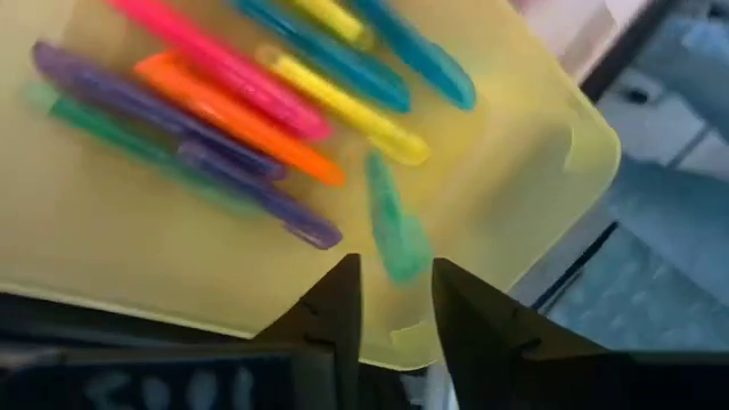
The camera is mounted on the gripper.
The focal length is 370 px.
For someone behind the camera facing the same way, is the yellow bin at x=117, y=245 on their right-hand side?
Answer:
no
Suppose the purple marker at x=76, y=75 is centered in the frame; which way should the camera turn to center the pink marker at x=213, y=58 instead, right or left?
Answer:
right
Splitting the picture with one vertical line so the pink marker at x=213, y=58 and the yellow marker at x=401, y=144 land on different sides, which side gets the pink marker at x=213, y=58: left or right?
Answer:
left
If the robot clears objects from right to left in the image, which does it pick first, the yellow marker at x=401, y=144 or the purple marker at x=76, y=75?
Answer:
the yellow marker
